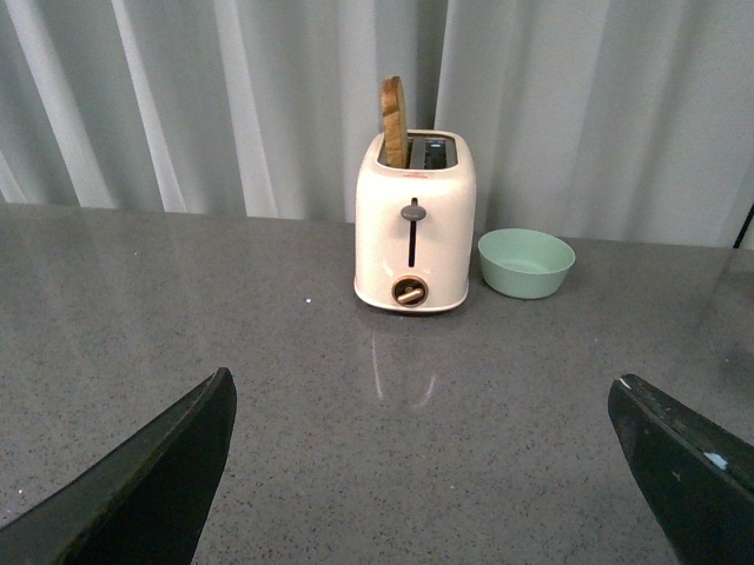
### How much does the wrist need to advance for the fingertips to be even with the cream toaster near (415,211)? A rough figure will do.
Approx. 35 centimeters.

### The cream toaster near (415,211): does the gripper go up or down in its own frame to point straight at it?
Down.

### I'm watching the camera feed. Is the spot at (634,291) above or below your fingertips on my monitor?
Above.

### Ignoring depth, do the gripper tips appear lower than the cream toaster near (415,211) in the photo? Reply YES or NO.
YES.

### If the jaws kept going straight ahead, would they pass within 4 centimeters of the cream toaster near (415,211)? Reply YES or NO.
NO.

